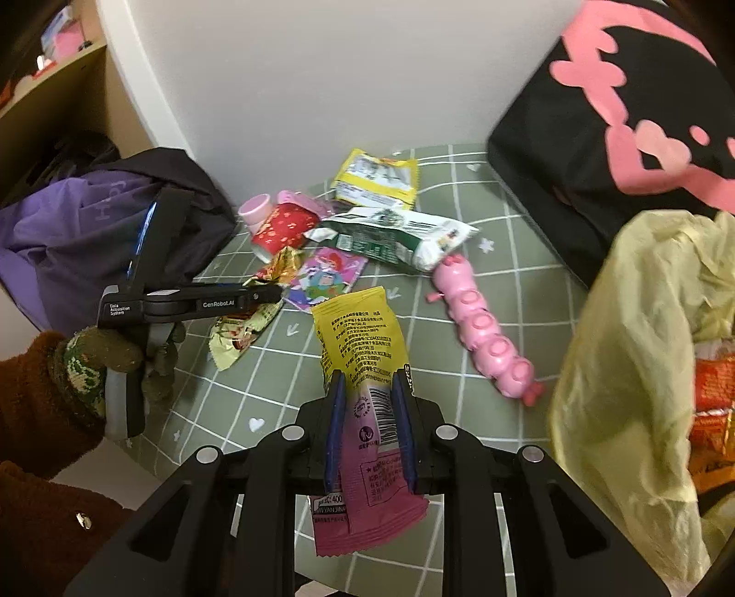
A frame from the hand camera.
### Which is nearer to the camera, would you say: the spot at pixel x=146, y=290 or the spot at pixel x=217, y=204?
The spot at pixel x=146, y=290 is closest.

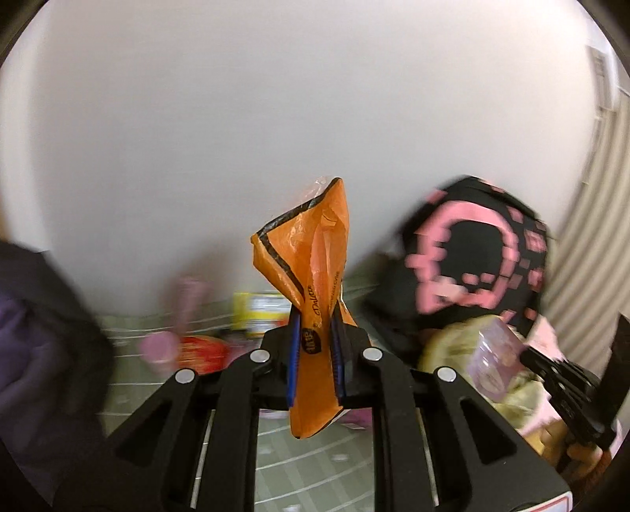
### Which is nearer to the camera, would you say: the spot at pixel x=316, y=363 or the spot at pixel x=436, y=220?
The spot at pixel x=316, y=363 is closest.

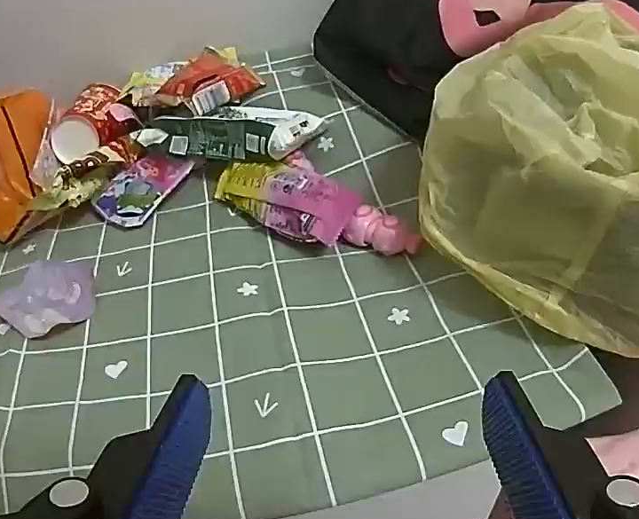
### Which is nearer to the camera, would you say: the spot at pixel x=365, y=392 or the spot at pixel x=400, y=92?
The spot at pixel x=365, y=392 is closest.

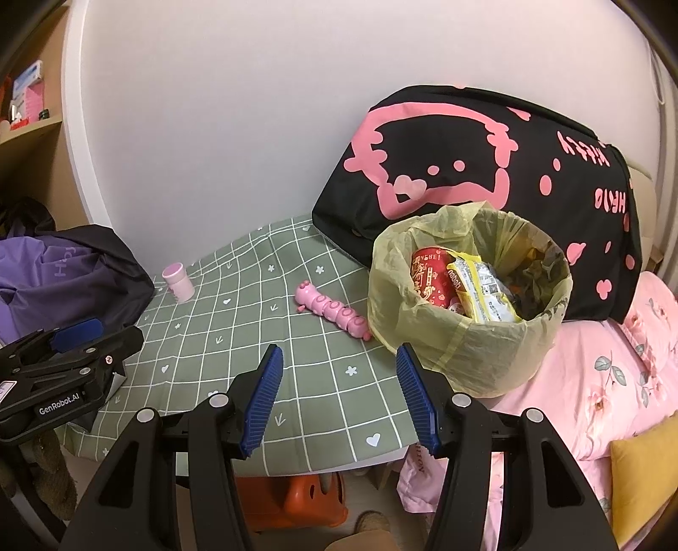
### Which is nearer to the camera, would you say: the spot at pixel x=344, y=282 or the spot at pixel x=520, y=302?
The spot at pixel x=520, y=302 is closest.

